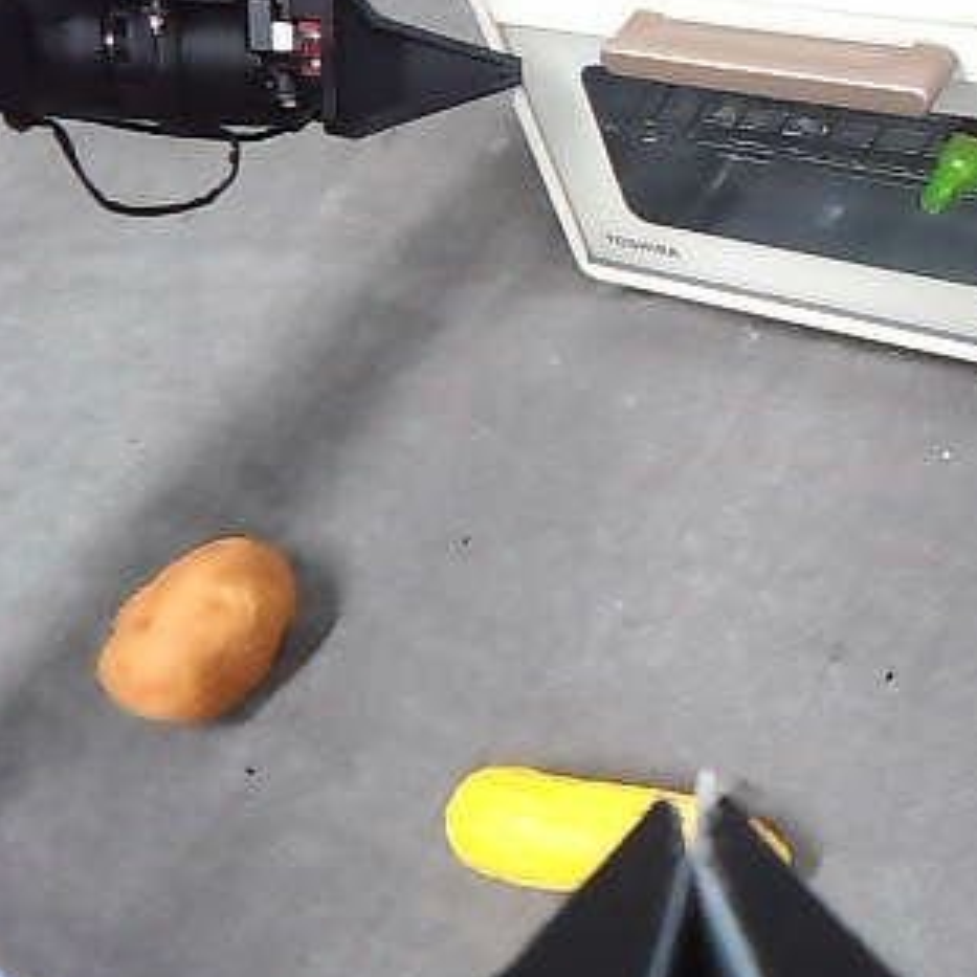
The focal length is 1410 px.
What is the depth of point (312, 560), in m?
0.68
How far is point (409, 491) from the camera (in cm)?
68.8
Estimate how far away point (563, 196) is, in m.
0.67
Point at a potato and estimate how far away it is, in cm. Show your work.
Location: (202, 629)
Edges: (126, 709), (281, 553)
Apparent size = √((281 − 126)² + (709 − 553)²) = 220 px
Real size ≈ 9.3 cm
Distance = focal length × real size / apparent size = 1410 × 9.3 / 220 = 59.6 cm
